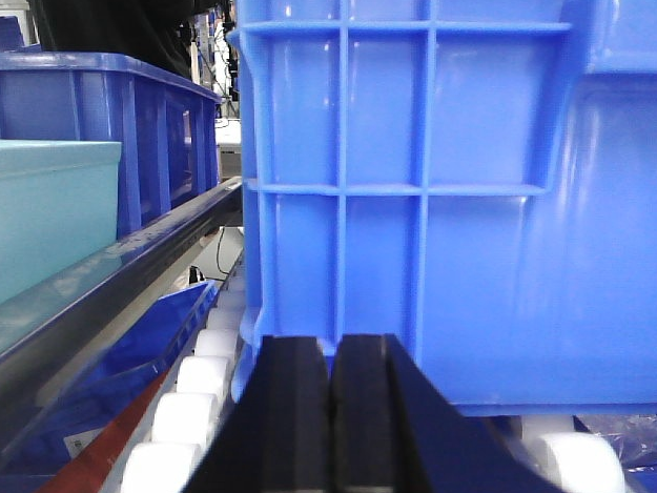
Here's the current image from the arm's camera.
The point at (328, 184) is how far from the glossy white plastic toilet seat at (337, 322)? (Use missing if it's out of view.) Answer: missing
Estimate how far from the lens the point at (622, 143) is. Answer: about 20.7 centimetres
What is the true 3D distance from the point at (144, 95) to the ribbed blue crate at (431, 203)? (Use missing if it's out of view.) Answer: about 39.3 centimetres
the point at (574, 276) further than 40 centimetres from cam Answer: no
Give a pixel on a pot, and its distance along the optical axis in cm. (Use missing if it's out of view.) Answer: missing
